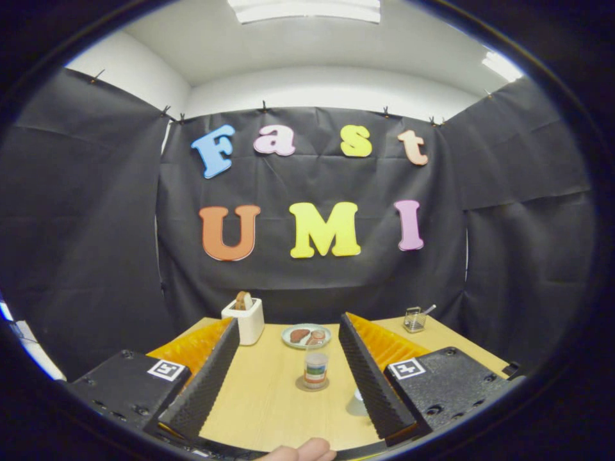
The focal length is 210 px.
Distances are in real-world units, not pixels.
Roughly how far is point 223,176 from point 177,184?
0.28 meters

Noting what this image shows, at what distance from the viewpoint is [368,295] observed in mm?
1014

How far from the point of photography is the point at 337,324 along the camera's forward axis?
904 mm

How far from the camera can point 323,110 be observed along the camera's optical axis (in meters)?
1.15

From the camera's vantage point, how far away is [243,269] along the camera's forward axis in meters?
0.97

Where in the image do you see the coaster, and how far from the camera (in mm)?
(300,383), 431 mm

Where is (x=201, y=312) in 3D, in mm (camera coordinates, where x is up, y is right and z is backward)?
(-498, -557, -934)

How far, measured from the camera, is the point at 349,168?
1.11 m

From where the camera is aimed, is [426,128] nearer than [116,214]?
No

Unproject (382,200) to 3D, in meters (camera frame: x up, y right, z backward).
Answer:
(0.194, 0.417, -1.098)

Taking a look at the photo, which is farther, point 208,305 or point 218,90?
point 218,90

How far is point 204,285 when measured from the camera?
3.071 feet

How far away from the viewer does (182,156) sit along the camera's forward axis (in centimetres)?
103.1

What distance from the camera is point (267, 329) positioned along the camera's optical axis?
33.45 inches

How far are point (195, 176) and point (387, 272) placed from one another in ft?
3.97

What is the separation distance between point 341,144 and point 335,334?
1.13 metres

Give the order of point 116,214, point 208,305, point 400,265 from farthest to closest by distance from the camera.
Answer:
point 400,265 → point 208,305 → point 116,214

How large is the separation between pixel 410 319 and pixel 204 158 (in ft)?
4.69
